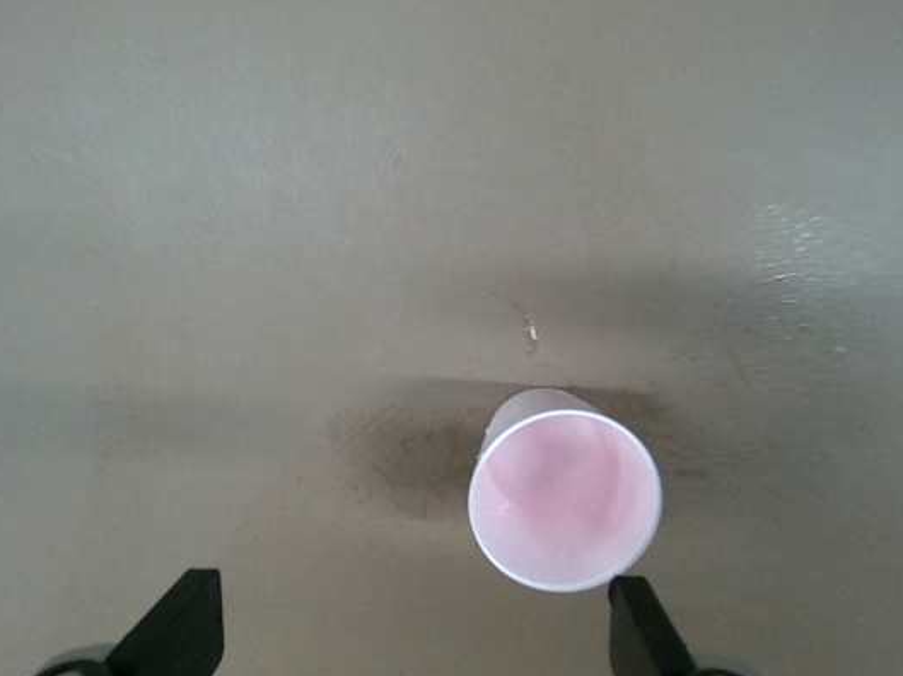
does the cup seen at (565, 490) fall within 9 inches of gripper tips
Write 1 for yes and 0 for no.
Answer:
1
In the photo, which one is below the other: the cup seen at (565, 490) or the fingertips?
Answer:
the fingertips
